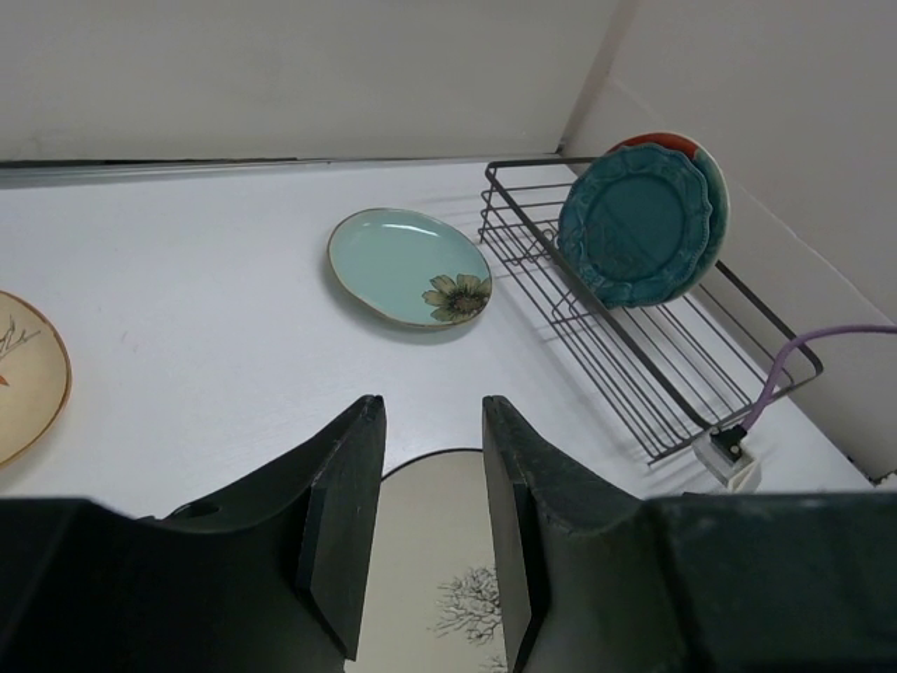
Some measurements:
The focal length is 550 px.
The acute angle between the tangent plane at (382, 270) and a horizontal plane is 1°.
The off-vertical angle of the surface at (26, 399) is 83°.
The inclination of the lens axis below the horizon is 45°.
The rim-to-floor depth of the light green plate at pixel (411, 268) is 1.4 cm.
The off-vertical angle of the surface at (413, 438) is 90°.
